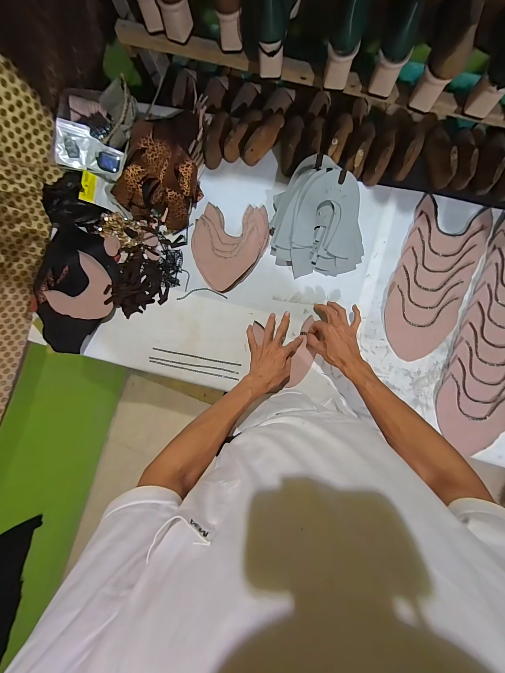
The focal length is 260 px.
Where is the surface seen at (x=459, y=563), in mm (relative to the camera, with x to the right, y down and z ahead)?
(147, 161, 183)

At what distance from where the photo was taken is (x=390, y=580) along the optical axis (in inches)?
6.56

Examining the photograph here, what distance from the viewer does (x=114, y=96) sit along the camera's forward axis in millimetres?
603

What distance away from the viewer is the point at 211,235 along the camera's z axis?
0.66 meters

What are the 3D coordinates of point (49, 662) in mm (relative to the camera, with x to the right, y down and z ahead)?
(-129, 208, 165)

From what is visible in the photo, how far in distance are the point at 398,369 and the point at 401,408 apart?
0.716 ft

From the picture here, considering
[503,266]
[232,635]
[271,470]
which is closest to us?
[232,635]

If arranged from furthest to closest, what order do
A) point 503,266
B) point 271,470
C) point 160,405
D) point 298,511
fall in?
point 160,405 → point 503,266 → point 271,470 → point 298,511

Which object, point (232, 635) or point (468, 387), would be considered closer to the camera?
point (232, 635)

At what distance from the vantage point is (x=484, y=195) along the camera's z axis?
0.59m

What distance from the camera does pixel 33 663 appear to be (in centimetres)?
16.4

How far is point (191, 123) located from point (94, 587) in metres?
0.85

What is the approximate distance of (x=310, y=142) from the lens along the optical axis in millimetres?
592

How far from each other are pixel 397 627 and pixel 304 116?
0.87 m

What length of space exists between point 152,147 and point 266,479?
28.48 inches

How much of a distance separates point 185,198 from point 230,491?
2.062 feet

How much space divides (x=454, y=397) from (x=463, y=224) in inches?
15.96

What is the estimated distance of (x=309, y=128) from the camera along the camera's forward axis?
615 millimetres

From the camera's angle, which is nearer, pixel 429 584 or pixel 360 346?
pixel 429 584

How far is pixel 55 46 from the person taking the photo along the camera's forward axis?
646mm

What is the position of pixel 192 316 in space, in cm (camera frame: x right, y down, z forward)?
(-15.5, -5.3, 66.9)

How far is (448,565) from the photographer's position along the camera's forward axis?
18.0 centimetres

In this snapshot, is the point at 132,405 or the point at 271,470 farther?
the point at 132,405
